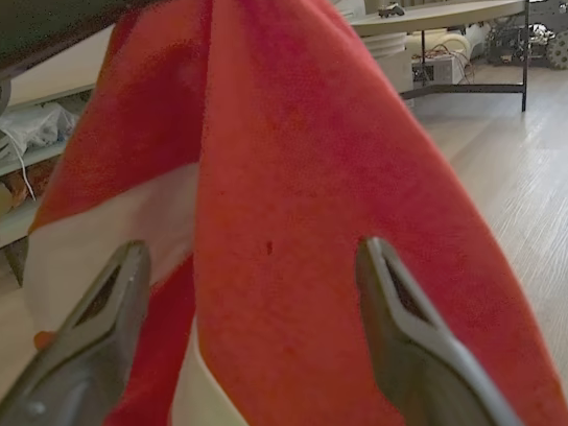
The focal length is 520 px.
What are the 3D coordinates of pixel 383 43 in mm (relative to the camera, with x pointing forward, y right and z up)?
(2365, 454, 779)

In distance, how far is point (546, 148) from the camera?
178.7cm

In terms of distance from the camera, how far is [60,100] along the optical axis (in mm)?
1547

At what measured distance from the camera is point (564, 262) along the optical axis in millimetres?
1147

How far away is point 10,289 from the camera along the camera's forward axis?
1.388 m

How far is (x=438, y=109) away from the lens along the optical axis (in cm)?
247.1

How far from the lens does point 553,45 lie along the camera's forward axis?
2884 mm

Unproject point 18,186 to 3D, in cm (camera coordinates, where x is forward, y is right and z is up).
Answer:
(153.2, -81.2, 8.0)

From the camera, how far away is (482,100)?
2502mm

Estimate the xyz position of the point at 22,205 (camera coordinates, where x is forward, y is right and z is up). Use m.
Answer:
(1.501, -0.780, 0.022)

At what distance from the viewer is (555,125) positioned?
2004mm

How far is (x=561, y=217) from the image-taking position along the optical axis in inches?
52.63
